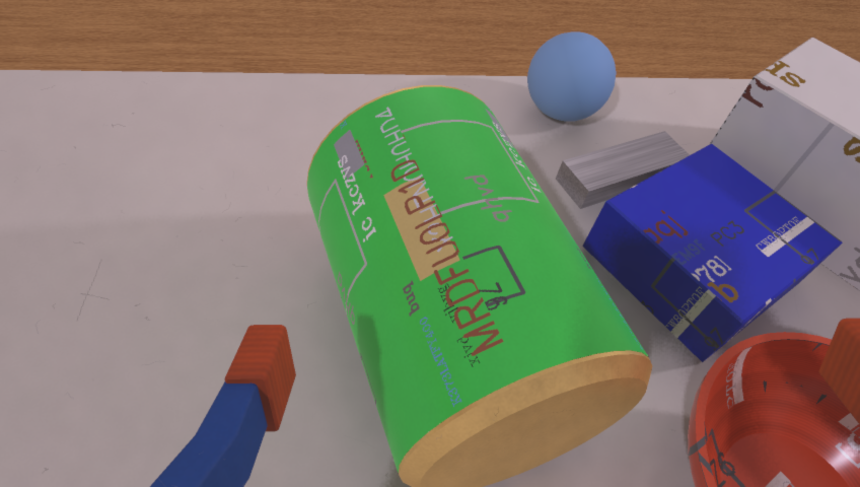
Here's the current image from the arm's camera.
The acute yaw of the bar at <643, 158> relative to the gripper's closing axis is 27°.
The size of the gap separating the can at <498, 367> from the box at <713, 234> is 1.5 inches.
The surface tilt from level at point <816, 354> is 75°.
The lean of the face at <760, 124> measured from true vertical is 0°.
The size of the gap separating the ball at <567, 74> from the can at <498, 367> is 2.8 inches.
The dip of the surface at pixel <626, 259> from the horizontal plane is 90°.
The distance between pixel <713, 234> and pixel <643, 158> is 2.5 inches.
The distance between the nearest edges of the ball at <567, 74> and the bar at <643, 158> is 0.8 inches.
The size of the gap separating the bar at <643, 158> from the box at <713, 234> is 0.3 inches.
